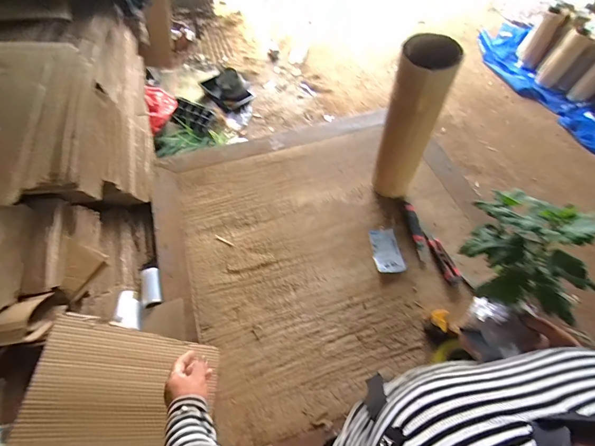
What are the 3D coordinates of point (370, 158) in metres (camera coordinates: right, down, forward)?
(0.252, -0.225, 1.102)

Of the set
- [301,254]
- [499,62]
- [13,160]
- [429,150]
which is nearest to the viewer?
[13,160]

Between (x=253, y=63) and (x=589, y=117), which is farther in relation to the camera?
(x=253, y=63)

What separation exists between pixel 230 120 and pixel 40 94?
1408 mm

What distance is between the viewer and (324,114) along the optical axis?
2.037m

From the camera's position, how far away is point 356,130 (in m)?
1.147

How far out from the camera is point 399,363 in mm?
738

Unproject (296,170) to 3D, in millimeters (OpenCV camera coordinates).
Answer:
(-3, -174, 1050)

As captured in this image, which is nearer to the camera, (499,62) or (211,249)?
(211,249)

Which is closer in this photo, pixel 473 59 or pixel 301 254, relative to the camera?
pixel 301 254

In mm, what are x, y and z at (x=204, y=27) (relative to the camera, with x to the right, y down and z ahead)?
(-615, -1294, 2103)

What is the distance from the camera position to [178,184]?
1019 mm

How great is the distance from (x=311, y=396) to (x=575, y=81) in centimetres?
234.8

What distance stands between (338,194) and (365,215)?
0.111 m

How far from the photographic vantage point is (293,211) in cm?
97.2

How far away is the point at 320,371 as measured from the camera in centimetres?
73.3

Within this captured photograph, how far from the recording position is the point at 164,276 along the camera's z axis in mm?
871

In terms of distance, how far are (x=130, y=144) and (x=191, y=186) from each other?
0.218 meters

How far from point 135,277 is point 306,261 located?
1.562 ft

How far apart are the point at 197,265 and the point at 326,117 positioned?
145.6 cm

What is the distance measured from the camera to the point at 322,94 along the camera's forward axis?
81.96 inches

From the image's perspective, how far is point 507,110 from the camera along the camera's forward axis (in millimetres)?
1999

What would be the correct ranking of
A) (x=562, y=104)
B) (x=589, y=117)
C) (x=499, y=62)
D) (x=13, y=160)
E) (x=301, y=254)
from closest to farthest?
(x=13, y=160) → (x=301, y=254) → (x=589, y=117) → (x=562, y=104) → (x=499, y=62)
